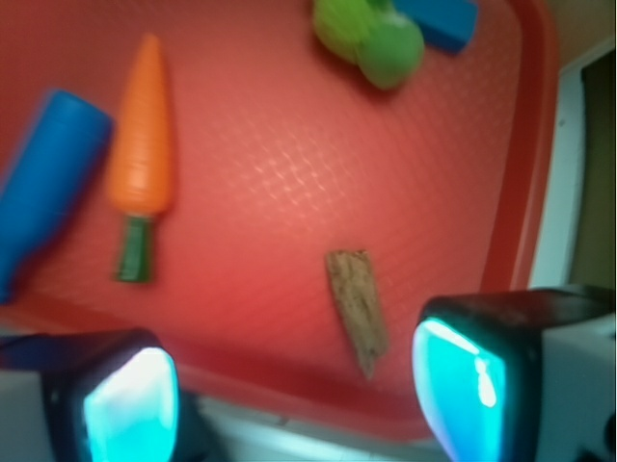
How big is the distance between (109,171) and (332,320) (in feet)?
0.487

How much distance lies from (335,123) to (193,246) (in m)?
0.106

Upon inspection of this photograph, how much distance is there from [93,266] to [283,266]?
0.342 ft

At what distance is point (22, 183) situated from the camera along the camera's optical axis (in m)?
0.148

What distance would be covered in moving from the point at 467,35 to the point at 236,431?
0.266 m

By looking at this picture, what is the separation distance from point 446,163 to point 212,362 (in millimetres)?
173

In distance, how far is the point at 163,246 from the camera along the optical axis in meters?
0.172

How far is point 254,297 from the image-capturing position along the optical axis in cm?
17.4

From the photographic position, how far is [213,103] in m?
0.179

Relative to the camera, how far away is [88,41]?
178 mm

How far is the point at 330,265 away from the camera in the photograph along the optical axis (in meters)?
0.173

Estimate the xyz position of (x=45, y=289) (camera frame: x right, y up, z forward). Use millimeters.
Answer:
(-137, -30, 167)

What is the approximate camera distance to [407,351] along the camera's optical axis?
177 mm

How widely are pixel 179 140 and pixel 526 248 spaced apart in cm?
20.2

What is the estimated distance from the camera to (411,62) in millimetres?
166

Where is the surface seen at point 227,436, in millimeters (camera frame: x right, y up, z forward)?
(-36, -109, 166)

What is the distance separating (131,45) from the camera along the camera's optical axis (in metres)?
0.180

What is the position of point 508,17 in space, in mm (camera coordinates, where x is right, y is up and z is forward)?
(145, 146, 193)
